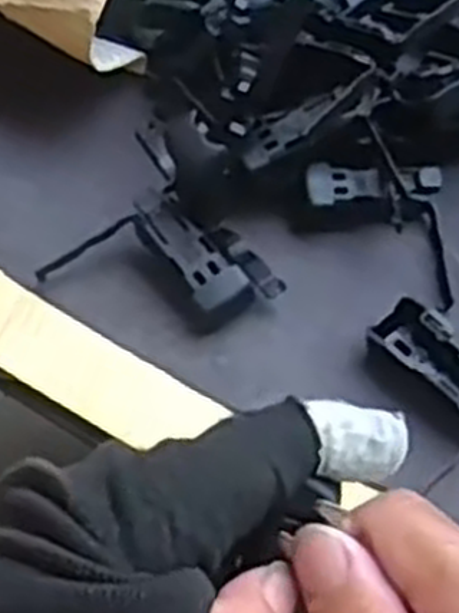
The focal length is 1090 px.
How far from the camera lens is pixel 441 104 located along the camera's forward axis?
0.355 meters

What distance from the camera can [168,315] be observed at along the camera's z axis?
14.06 inches

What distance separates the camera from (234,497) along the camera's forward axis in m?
0.245

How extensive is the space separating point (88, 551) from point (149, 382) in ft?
0.399

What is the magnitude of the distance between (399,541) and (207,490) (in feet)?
0.149

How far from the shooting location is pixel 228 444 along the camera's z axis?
0.253 metres

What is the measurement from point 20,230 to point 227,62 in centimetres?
9.1

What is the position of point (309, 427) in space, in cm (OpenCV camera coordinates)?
(1.8, 2.8, 25.5)

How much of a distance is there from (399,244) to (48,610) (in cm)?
19.6

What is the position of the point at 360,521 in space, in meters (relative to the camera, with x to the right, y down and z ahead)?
(0.030, 0.050, 0.259)

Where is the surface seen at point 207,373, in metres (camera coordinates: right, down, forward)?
(-0.007, 0.021, 0.349)

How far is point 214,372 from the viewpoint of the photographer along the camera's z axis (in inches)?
13.75

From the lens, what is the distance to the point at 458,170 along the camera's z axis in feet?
1.276

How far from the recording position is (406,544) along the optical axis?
0.250 metres

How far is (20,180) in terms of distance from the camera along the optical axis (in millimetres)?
379

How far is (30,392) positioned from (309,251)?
0.104m

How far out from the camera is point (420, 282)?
1.203 ft

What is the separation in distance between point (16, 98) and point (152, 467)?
196mm
